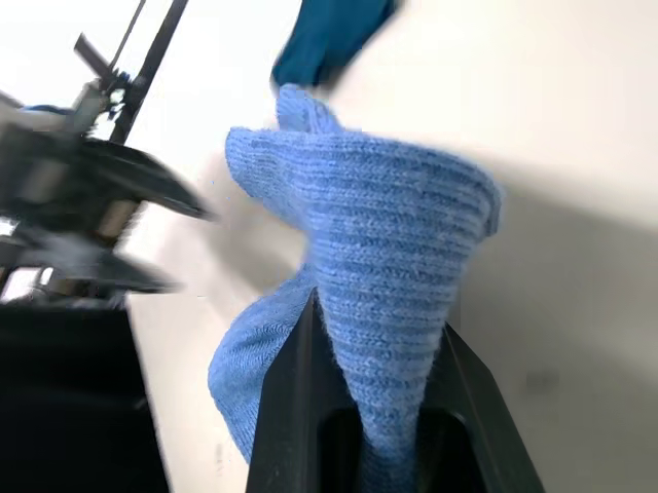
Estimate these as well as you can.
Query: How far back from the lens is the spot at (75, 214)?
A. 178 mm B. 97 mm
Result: A.
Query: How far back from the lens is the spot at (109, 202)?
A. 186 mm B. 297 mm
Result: A.
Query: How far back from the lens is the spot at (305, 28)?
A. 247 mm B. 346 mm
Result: A.
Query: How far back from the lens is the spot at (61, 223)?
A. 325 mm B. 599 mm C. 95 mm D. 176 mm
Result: D.
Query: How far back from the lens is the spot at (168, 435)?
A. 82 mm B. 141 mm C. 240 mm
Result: C.
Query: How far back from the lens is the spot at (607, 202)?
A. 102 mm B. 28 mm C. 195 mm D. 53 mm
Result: A.
